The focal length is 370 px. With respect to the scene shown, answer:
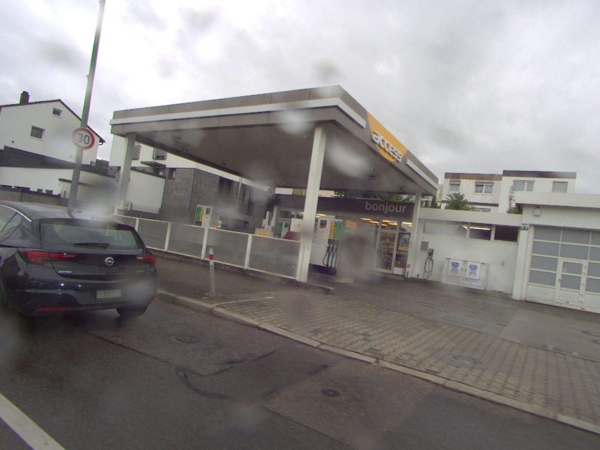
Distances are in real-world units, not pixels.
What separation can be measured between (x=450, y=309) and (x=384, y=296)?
1866mm

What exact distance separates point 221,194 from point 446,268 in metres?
17.0

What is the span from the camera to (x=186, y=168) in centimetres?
2568

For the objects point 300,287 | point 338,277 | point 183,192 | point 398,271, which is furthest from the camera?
point 183,192

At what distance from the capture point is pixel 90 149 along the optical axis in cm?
1104

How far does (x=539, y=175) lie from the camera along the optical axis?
34.4m

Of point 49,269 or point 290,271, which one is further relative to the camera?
point 290,271

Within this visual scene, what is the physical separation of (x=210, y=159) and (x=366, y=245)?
29.9ft

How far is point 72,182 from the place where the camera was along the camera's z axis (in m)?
22.1

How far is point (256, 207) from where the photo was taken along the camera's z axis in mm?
30354

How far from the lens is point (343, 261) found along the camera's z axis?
13169 millimetres

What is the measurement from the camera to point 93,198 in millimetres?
23118

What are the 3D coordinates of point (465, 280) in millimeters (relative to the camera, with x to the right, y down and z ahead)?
(7407, 2379, 16097)

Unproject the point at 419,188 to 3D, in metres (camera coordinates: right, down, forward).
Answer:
(5.76, -1.69, 17.62)

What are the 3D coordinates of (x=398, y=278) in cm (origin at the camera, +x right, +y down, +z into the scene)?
(479, 253, 1775)

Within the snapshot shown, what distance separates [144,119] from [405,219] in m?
12.7

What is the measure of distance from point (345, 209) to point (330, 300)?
40.5 ft

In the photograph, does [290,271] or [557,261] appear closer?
[290,271]

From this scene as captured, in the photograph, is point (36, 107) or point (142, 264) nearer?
point (142, 264)

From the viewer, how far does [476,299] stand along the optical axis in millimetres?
13497

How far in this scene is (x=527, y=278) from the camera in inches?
602

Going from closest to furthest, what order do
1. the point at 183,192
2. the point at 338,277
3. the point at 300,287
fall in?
the point at 300,287 < the point at 338,277 < the point at 183,192

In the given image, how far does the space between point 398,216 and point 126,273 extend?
53.6 feet
